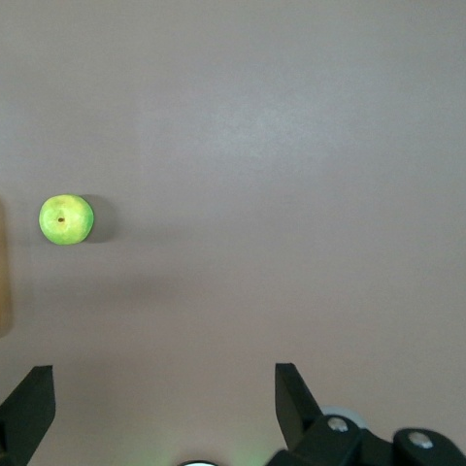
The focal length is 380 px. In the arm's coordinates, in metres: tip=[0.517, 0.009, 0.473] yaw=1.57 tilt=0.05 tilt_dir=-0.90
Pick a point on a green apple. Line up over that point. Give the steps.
Green apple: pixel (65, 217)
Going straight down, the gripper lands at: (192, 227)
Gap right in the picture: about -0.190 m
Gap up in the picture: about 0.025 m
Picture right, in the arm's axes = (cos(yaw), sin(yaw)) = (cos(1.57), sin(1.57)) = (0.001, 1.000)
Picture up, in the arm's axes = (-sin(yaw), cos(yaw)) = (-1.000, 0.001)
Move = gap right * picture right + gap up * picture up = -0.190 * (0.001, 1.000) + 0.025 * (-1.000, 0.001) = (-0.025, -0.190) m
Target = tip + move = (0.517, 0.009) + (-0.025, -0.190) = (0.492, -0.181) m
Distance to move = sqrt((-0.025)^2 + (-0.190)^2) = 0.192 m
Lined up already (within 0.02 m)? 0.192 >= 0.02, so no
